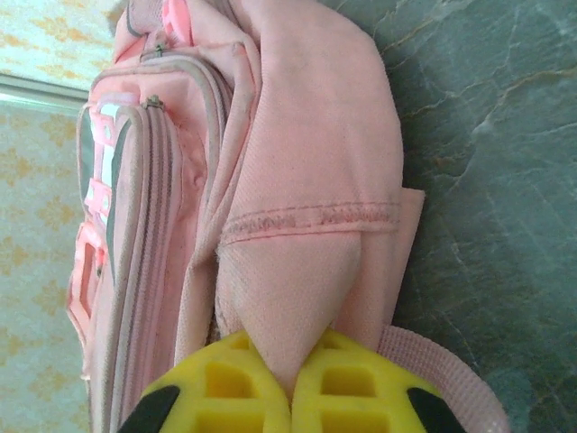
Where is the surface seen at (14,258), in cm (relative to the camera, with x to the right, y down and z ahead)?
(-44.1, 7.1, 55.5)

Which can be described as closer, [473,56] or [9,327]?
[473,56]

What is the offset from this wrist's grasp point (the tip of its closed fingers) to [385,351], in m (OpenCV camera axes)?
(0.025, 0.002, 0.002)

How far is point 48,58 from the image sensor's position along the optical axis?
1.534 feet

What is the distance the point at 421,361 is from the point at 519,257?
3.6 centimetres

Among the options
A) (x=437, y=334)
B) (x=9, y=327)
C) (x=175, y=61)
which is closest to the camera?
(x=437, y=334)

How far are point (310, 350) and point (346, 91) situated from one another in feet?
0.228

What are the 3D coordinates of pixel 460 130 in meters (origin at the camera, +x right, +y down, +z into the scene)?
(0.049, -0.024, 0.103)

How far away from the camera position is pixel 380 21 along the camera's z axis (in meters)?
0.130

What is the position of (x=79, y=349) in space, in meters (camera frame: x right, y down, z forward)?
(-0.368, 0.236, 0.605)

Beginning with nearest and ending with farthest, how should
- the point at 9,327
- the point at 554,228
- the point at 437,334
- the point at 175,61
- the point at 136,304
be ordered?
1. the point at 554,228
2. the point at 437,334
3. the point at 136,304
4. the point at 175,61
5. the point at 9,327

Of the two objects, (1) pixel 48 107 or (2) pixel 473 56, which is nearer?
(2) pixel 473 56

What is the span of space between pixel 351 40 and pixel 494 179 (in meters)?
0.060

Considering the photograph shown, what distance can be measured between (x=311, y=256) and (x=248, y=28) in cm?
9.8

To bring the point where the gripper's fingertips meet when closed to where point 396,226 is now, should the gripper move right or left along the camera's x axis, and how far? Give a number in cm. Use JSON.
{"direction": "right", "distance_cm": 2.7}

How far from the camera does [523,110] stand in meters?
0.089

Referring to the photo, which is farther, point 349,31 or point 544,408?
point 349,31

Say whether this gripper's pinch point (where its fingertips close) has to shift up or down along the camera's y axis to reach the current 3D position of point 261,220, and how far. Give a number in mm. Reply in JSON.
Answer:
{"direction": "up", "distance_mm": 34}

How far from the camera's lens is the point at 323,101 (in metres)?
0.097

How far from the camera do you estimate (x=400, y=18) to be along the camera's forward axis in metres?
0.122

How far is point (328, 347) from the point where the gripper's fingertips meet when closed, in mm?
16

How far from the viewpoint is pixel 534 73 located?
87 mm

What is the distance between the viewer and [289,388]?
6.4cm

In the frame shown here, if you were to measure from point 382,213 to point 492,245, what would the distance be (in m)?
0.033

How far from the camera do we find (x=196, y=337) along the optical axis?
0.105m

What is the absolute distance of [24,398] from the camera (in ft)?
1.851

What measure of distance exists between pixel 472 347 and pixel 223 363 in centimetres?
7.0
